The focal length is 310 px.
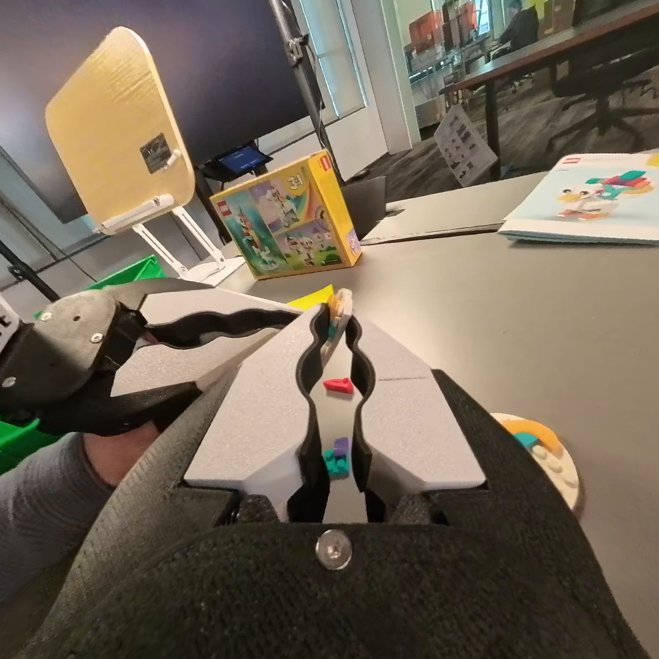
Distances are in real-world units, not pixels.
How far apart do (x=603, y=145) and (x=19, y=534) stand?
10.210 feet

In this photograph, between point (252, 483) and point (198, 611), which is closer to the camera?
point (198, 611)

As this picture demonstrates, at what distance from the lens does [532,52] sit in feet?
5.093

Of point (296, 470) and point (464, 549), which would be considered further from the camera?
point (296, 470)

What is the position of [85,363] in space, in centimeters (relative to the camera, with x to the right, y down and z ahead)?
(-11.9, 1.7, 15.3)

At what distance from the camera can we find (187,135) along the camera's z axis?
4.995 ft

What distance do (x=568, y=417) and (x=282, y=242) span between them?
1.291ft

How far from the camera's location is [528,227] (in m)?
0.297

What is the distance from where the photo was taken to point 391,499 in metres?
0.070

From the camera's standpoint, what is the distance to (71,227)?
2414 mm

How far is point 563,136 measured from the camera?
2.506 meters

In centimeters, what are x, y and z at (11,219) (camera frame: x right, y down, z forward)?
(-217.4, -74.7, 218.8)

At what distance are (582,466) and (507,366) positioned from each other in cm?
7.2

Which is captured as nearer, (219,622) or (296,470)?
(219,622)

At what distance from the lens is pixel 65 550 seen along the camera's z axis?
221 mm

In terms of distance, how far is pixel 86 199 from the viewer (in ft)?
2.161

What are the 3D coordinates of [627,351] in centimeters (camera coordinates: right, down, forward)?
(17.7, 1.4, 17.6)

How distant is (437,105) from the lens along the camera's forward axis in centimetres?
481.5

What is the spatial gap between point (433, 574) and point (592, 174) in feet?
1.438

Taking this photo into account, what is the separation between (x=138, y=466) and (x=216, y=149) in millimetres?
1899

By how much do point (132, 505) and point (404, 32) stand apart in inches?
252.31
